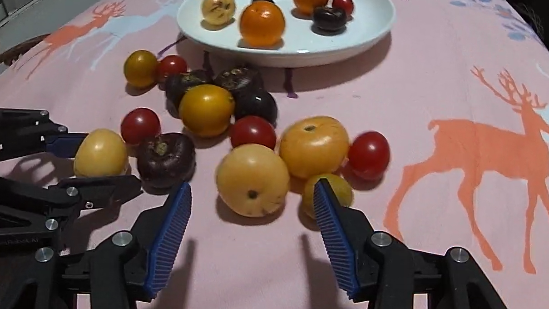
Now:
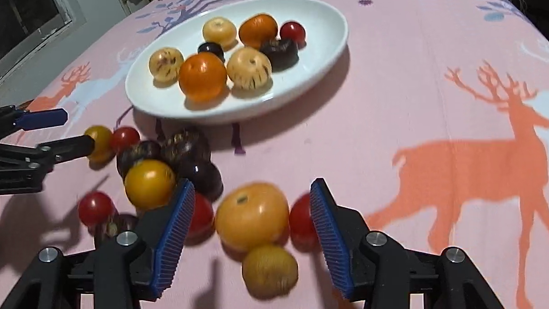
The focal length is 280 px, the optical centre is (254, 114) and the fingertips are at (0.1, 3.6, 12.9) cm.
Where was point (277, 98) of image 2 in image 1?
[330, 55]
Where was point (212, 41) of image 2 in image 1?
out of view
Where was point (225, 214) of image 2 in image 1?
[292, 139]
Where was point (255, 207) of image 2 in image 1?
[322, 137]
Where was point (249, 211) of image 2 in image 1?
[316, 139]
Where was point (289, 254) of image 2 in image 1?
[349, 184]
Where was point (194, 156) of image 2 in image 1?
[254, 88]
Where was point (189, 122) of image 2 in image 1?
[245, 60]
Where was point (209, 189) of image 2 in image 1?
[270, 119]
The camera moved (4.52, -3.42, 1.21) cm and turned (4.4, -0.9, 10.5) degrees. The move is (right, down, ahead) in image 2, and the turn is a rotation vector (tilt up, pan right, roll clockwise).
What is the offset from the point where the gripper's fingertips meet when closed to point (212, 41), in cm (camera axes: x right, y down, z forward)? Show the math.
Same point in image 1: out of view, so can't triangulate
Depth ≈ 33.9 cm
Right of the camera ≈ -5.2 cm
Down from the camera ≈ -9.1 cm
Offset = (right, down, depth) - fingertips = (-5.2, -9.1, 33.9) - (0.1, 3.6, 12.9) = (-5.3, -12.7, 21.0) cm
Is that point where the fingertips would close? no
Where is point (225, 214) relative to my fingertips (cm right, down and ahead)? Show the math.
Same point in image 1: (292, 139)
Lens distortion: small
Corrected for the turn = (292, 139) rotated by (-4.4, 0.9, -10.5) degrees = (303, 153)
Disparity in x = 303 - 225 = 78 px
Pixels from centre = 303 - 254 = 49 px
Depth = (focal length × move right - pixels from centre × move ahead) / disparity = (280 × 4.52 - 49 × 1.21) / 78 = (1265.6 - 59.29) / 78 = 1206.31 / 78 = 15.5 cm
Right of the camera ≈ -1.6 cm
Down from the camera ≈ 5.8 cm
Offset = (right, down, depth) - fingertips = (-1.6, 5.8, 15.5) - (0.1, 3.6, 12.9) = (-1.7, 2.2, 2.6) cm
Is that point where the fingertips would close? no
